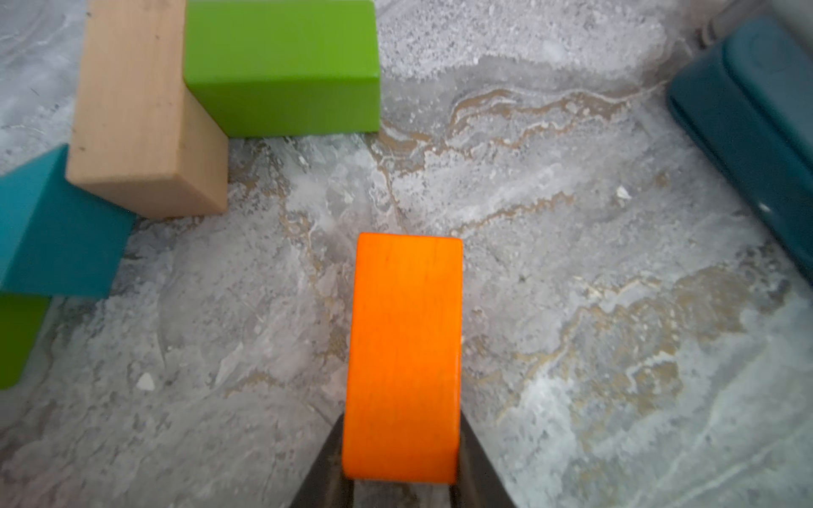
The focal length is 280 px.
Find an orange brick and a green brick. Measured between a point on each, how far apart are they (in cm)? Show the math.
Orange brick: pixel (405, 355), depth ≈ 7.7 cm
Green brick: pixel (280, 61), depth ≈ 8.7 cm
Difference across the image ≈ 9.0 cm
Depth difference = 8.7 - 7.7 = 1.0 cm
Total distance = sqrt(difference across the image^2 + depth difference^2) = sqrt(9.0^2 + 1.0^2) = 9.1 cm
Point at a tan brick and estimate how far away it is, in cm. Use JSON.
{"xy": [136, 105], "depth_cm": 8.1}
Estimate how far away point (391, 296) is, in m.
0.080
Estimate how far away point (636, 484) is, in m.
0.104
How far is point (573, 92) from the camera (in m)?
0.132
